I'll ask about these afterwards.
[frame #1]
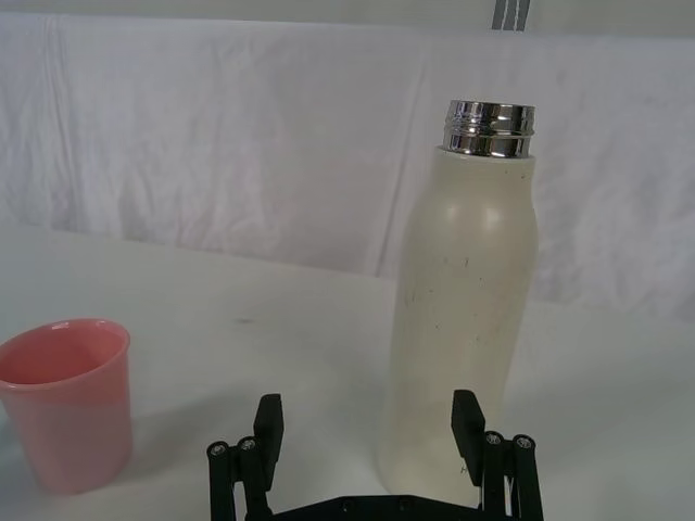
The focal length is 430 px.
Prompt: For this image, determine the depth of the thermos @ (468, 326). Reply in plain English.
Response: Looks like 19.9 centimetres.

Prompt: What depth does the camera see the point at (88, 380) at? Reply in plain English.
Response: Somewhere near 22.1 centimetres.

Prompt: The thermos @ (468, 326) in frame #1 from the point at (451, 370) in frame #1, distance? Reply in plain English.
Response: 2.5 centimetres

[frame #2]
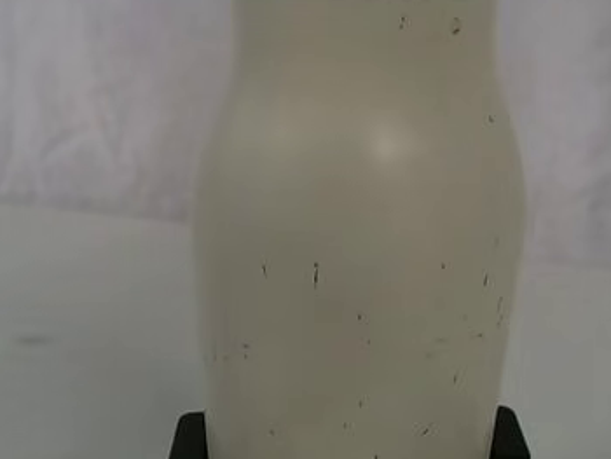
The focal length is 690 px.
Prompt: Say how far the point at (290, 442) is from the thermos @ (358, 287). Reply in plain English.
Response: Looks like 3.8 centimetres.

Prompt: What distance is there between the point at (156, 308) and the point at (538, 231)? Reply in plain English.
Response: 29.6 centimetres or so.

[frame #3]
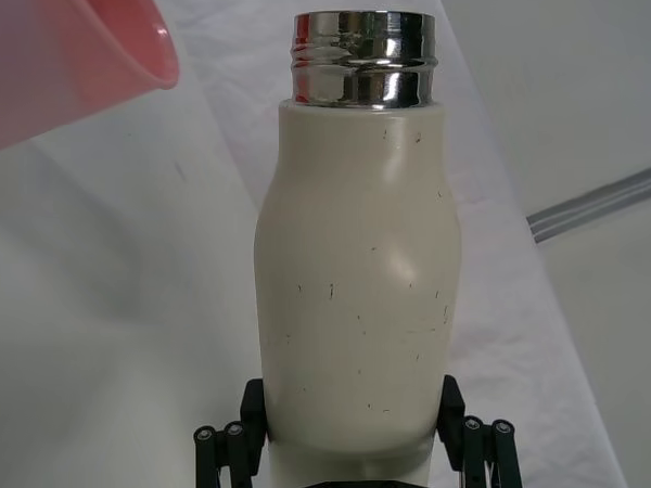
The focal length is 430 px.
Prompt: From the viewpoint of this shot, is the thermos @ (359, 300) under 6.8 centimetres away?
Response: No

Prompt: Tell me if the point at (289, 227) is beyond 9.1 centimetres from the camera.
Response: Yes

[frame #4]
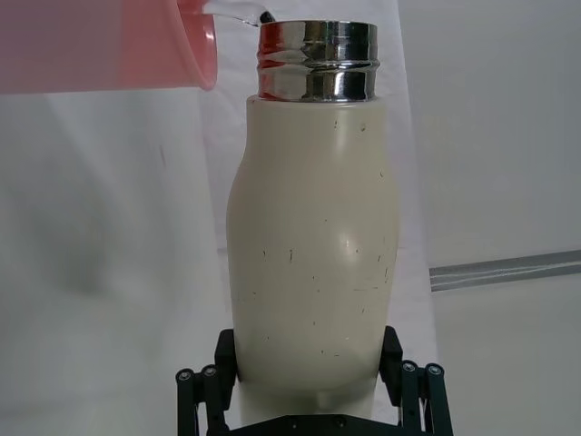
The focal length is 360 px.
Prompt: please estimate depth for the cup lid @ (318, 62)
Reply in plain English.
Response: It's 10.2 centimetres away.

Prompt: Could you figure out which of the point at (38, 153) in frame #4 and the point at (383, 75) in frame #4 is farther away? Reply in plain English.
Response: The point at (383, 75) in frame #4 is the farther one.

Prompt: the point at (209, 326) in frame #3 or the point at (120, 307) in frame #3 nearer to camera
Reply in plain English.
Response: The nearer one is the point at (120, 307) in frame #3.

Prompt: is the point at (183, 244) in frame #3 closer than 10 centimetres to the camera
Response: No

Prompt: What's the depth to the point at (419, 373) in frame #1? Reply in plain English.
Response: Depth: 21.7 centimetres.

